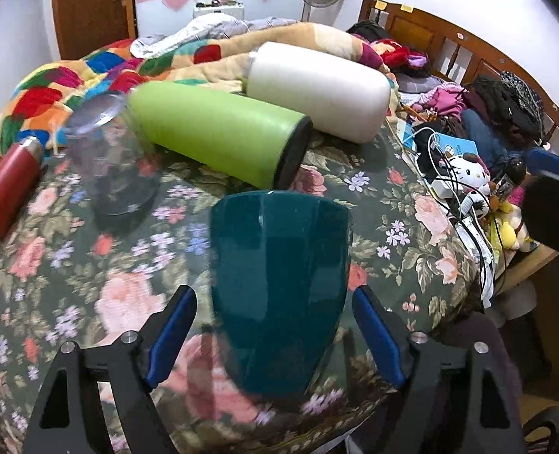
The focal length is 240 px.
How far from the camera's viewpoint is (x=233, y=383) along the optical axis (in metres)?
0.116

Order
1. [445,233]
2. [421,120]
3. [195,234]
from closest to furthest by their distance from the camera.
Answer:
[195,234] → [445,233] → [421,120]

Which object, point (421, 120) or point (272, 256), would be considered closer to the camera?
point (272, 256)

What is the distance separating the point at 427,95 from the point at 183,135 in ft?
3.551

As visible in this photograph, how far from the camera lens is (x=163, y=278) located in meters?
0.144

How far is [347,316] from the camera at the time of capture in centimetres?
14.5

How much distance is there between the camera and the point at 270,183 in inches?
6.10

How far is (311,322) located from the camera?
0.090 metres

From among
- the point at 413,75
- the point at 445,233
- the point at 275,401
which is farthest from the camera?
the point at 413,75

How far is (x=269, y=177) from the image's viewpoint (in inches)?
5.97

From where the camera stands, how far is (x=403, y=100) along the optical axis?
779 millimetres

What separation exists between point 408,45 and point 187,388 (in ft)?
4.495

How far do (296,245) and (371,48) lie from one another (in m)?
0.774

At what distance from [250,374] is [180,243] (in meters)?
0.103

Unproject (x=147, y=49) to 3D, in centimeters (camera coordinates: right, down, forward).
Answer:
(-47.9, -65.6, 59.0)

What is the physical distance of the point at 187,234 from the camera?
163 mm

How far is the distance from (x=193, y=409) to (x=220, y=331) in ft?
0.214

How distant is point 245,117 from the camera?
0.486 feet

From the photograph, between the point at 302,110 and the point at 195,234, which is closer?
the point at 195,234

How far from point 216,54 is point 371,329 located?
71.8 centimetres

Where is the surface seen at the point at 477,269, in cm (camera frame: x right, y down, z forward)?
(20.3, 4.3, 17.8)

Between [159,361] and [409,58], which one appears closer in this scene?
[159,361]

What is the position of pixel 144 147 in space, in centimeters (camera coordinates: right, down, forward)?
(-10.8, -6.4, 16.2)
